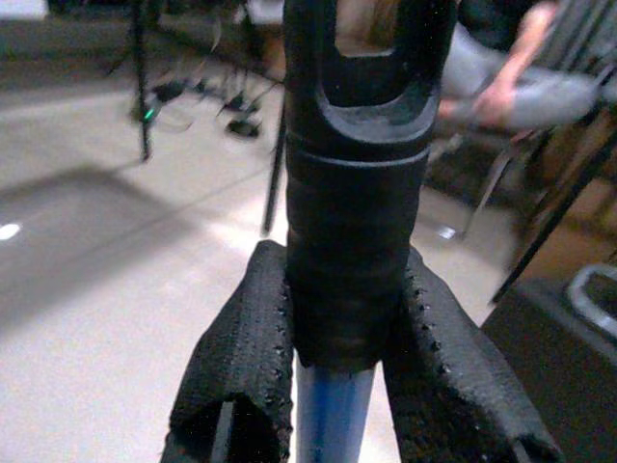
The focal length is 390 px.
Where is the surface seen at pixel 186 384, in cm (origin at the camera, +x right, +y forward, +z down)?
(-1.9, 6.0, 2.4)

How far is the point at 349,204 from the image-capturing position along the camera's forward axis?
0.203 ft

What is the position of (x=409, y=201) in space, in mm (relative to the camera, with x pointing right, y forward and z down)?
(17, 65, -4)

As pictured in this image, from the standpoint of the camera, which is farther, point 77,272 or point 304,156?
point 77,272

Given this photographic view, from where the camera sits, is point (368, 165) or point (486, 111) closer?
point (368, 165)

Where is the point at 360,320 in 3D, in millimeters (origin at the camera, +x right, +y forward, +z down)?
(10, 74, 18)

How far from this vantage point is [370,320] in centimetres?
7.5

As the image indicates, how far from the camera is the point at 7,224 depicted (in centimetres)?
98.6

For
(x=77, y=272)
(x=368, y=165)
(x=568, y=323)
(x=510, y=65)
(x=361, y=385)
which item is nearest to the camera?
(x=368, y=165)

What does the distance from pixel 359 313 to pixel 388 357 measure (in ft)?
0.049

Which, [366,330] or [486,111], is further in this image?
[486,111]

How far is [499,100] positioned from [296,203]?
1248 millimetres

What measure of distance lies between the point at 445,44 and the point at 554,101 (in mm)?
1224

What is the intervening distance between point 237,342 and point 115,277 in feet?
3.225

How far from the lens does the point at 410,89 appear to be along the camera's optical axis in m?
0.064

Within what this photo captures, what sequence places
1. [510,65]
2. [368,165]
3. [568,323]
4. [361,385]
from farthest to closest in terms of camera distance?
[510,65] > [568,323] > [361,385] > [368,165]

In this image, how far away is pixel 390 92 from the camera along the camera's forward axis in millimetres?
64

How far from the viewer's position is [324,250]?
6.7 centimetres

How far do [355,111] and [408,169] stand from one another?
0.013 meters

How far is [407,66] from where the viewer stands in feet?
0.208

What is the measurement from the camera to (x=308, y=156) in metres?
0.061

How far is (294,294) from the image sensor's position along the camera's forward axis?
0.078 m

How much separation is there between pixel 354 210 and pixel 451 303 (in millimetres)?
28
